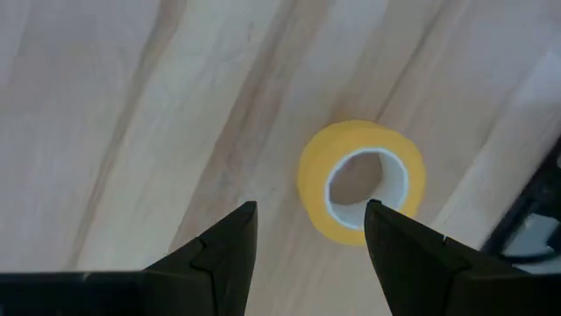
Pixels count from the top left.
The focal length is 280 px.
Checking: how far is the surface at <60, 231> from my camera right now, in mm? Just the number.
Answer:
148
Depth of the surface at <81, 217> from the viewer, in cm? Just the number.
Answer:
14.7
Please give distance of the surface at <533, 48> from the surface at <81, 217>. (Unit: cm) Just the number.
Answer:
25.7
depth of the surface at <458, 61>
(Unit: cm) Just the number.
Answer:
14.8
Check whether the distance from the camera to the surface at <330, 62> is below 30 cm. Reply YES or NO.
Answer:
YES.
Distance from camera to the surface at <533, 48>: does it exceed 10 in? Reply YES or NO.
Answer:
NO.
